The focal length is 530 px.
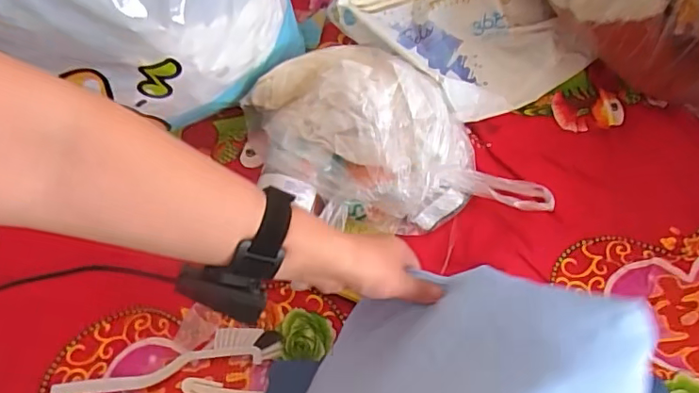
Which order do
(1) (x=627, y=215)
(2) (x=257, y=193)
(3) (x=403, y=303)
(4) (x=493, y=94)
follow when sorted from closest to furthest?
(2) (x=257, y=193) → (3) (x=403, y=303) → (1) (x=627, y=215) → (4) (x=493, y=94)

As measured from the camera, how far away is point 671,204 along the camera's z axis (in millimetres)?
627

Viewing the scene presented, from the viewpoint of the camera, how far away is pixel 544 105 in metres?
0.709

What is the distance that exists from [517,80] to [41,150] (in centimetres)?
59.6

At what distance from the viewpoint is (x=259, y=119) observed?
678mm

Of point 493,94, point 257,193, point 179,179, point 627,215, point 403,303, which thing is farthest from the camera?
point 493,94

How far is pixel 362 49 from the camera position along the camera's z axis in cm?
66.3

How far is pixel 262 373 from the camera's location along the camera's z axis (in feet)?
1.903

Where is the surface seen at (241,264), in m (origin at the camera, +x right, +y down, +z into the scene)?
(-0.077, 0.049, 0.386)

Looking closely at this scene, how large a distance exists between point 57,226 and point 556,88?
623mm

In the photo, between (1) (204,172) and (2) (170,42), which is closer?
(1) (204,172)

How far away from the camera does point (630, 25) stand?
60.4 cm

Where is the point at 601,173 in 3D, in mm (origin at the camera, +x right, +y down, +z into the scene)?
(317, -29, 653)

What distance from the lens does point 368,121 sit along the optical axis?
1.971 feet

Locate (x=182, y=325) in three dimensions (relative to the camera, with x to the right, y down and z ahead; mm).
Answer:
(-189, 147, 611)

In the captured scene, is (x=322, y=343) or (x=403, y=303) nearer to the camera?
(x=403, y=303)

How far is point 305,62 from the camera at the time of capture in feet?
2.088

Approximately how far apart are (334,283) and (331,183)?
0.657ft

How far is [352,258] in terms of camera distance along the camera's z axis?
414 millimetres

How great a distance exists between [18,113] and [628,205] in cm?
62.1

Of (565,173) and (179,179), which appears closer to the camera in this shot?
(179,179)

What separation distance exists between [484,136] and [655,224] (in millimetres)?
232

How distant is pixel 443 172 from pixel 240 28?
27.7cm
